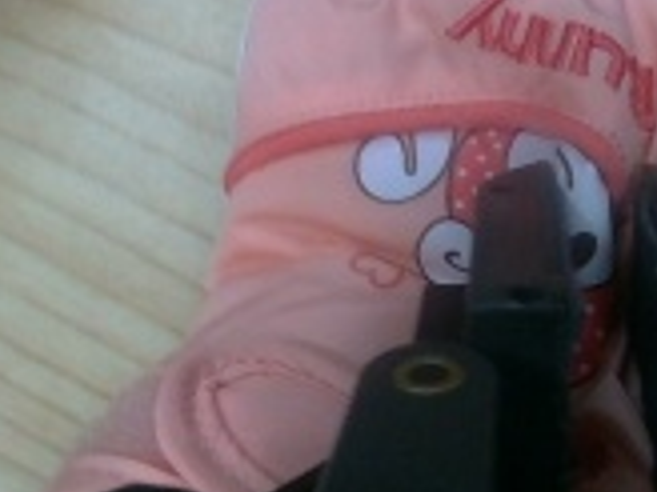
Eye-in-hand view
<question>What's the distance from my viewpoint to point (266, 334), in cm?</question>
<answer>9.5 cm.</answer>
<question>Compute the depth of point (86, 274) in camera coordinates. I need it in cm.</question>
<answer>13.9 cm.</answer>
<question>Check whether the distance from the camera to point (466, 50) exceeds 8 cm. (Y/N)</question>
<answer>Y.</answer>
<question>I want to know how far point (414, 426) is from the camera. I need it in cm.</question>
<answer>6.5 cm.</answer>
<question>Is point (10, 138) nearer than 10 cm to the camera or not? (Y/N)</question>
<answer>N.</answer>
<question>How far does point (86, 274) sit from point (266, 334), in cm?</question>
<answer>5.3 cm.</answer>
